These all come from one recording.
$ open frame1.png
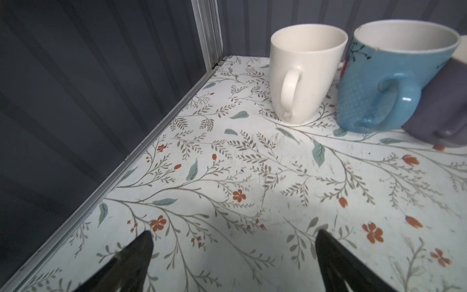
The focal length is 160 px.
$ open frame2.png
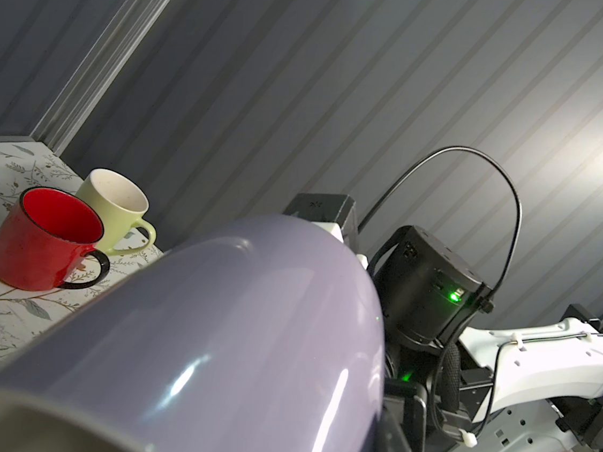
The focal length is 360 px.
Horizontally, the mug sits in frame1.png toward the right.
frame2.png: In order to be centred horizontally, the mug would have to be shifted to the right.
